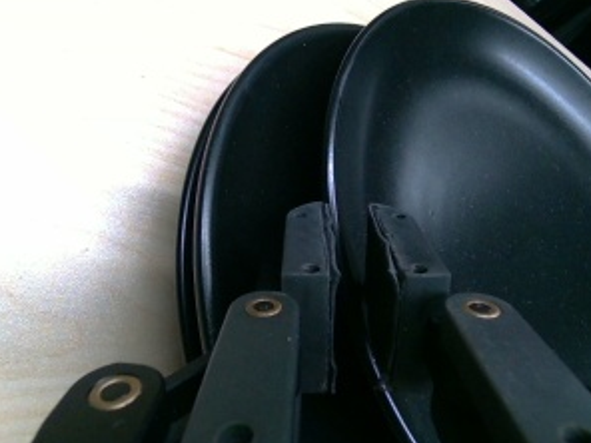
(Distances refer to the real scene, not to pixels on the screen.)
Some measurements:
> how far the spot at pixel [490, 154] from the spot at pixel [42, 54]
about 183 millimeters
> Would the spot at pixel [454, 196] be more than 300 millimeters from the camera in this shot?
no
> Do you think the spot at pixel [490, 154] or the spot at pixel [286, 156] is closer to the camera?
the spot at pixel [286, 156]
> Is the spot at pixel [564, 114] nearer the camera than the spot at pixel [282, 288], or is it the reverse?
the spot at pixel [282, 288]
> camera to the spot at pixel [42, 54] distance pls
about 129 millimeters
